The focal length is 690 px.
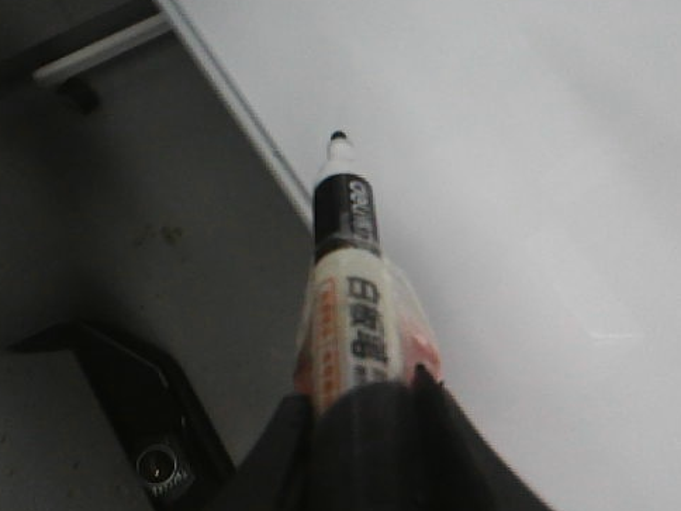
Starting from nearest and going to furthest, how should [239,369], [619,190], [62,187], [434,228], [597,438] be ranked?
[619,190], [597,438], [434,228], [239,369], [62,187]

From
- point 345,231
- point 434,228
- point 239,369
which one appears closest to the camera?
point 345,231

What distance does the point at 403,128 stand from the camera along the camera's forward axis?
0.382 meters

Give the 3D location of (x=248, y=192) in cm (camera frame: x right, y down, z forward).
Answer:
(-14.9, -10.3, 112.6)

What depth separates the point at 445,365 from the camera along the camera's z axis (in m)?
0.402

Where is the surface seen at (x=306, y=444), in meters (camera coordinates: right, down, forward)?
(-0.005, 0.026, 0.096)

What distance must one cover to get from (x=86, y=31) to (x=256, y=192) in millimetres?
367

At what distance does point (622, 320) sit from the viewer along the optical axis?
31.5 centimetres

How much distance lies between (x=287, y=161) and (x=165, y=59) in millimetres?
825

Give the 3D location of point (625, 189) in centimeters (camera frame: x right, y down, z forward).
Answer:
(12.4, -2.9, 30.0)

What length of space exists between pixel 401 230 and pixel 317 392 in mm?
293

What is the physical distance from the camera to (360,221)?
0.491ft

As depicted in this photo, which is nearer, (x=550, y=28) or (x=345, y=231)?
(x=345, y=231)

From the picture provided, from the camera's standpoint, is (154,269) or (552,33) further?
(154,269)

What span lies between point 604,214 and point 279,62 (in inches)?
9.02

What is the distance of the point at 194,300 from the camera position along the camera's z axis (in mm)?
1078

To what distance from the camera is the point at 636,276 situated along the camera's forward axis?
30.6 centimetres

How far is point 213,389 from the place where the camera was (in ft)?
3.404

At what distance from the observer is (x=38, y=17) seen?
1052 mm

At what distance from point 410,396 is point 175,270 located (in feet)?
3.336

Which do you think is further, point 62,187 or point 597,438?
point 62,187

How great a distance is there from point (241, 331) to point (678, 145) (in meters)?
0.849

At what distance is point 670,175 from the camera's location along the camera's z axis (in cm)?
28.5
